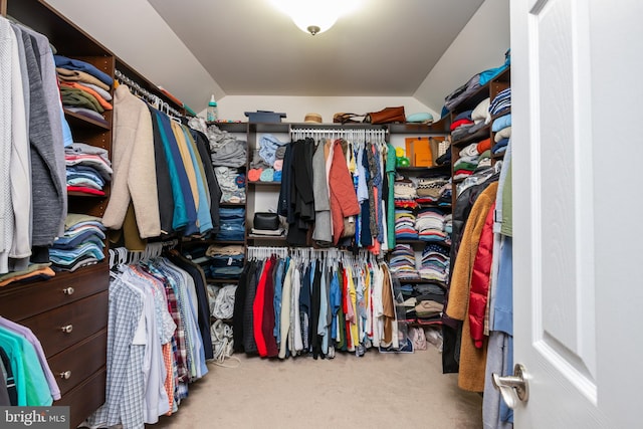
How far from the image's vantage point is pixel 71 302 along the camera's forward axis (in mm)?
1281

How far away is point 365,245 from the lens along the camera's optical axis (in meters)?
2.46

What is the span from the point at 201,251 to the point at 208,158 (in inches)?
38.6

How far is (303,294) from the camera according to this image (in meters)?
2.40

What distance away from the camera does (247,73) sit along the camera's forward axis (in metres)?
2.53

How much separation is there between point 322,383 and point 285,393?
273 mm

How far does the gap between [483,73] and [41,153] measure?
7.47 ft

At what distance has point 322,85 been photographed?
272cm

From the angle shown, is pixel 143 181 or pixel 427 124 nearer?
pixel 143 181

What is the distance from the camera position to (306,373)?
221 cm

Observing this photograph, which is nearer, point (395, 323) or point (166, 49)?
point (166, 49)

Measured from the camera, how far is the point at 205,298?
2123 mm

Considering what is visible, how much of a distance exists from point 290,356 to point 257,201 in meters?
1.50

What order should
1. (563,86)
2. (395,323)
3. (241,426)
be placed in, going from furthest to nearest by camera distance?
(395,323), (241,426), (563,86)

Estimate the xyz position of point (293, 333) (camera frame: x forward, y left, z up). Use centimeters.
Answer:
(238, 23, -98)

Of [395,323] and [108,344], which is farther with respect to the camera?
[395,323]

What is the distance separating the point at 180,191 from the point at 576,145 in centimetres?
169

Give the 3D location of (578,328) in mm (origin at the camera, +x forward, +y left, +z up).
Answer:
(448, -399, -177)

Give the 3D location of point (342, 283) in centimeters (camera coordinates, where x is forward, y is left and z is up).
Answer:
(246, -18, -59)

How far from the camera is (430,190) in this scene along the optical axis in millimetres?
2701

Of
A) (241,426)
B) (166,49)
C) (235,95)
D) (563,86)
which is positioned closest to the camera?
(563,86)

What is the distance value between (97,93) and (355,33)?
1568 millimetres

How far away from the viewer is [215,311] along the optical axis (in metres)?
2.53
